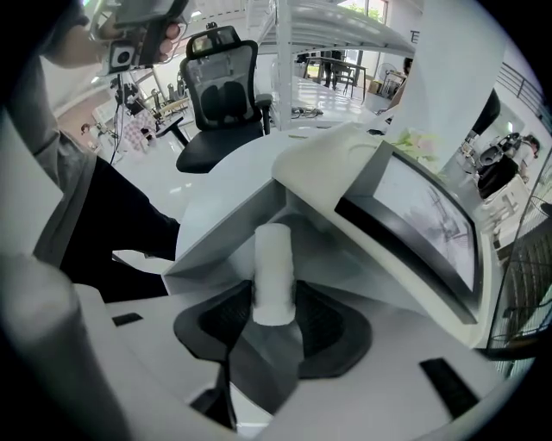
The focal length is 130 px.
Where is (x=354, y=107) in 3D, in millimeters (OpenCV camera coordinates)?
(467, -660, 567)

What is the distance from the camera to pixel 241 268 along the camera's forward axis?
5.24 inches

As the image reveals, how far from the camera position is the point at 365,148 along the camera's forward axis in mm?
115

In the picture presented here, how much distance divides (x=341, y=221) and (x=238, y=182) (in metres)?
0.172

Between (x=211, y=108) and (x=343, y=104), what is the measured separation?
81.7 centimetres

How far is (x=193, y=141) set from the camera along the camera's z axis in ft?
2.137

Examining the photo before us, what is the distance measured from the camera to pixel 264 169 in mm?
214

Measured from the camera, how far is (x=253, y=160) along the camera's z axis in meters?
0.228

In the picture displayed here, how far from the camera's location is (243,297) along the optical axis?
0.266 ft

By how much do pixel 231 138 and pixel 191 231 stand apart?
68.5 cm

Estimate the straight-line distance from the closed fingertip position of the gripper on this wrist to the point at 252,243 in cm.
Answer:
5.0

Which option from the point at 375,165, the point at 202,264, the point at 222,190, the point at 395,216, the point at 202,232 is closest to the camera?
the point at 395,216

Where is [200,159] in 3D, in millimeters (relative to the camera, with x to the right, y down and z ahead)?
(-381, -285, 561)

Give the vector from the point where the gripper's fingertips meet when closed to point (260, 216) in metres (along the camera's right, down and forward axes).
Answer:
(-0.010, -0.053, 0.025)

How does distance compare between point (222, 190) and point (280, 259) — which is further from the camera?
point (222, 190)

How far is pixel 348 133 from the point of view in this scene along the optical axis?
0.126 metres

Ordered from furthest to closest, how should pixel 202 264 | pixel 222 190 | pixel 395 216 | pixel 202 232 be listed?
1. pixel 222 190
2. pixel 202 232
3. pixel 202 264
4. pixel 395 216

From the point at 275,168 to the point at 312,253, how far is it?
9.1 cm

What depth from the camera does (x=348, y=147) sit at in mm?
117

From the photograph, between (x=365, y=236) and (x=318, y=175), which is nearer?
(x=365, y=236)

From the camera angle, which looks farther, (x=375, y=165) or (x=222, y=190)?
(x=222, y=190)

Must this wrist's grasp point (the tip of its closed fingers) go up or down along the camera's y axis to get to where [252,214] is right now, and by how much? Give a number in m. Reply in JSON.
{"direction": "up", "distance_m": 0.055}

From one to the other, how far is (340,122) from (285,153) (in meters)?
0.539

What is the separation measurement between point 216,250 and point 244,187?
0.114 meters

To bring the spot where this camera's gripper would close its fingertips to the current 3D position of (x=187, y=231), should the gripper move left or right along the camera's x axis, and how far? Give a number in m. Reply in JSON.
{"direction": "left", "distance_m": 0.121}

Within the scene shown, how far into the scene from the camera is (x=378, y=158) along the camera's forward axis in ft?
0.294

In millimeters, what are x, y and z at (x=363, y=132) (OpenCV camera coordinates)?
(112, -110, 131)
